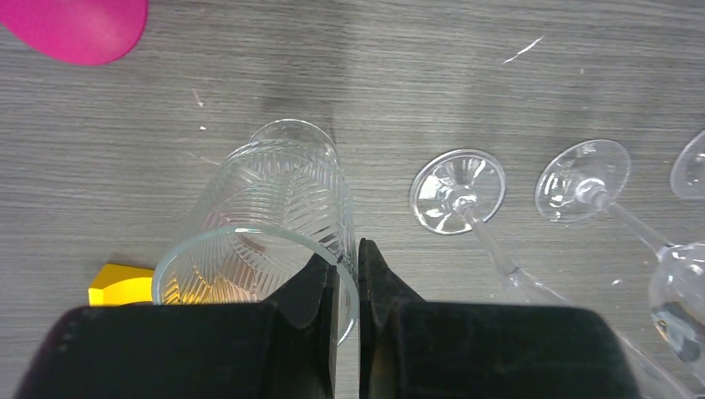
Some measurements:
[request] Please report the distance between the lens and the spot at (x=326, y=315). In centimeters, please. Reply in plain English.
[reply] Seen from the camera, the spot at (x=326, y=315) lies at a depth of 8.9 cm.
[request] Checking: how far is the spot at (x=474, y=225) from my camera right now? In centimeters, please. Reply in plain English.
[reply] The estimated depth of the spot at (x=474, y=225) from the camera is 26.8 cm.
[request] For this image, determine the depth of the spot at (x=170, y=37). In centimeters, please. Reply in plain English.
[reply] Measured from the camera, the spot at (x=170, y=37) is 18.3 cm away.
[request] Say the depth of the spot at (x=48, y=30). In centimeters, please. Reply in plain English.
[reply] The camera is separated from the spot at (x=48, y=30) by 17.5 cm.
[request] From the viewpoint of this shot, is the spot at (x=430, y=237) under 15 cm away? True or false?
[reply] False.
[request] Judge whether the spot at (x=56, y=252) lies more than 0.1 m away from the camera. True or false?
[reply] True.
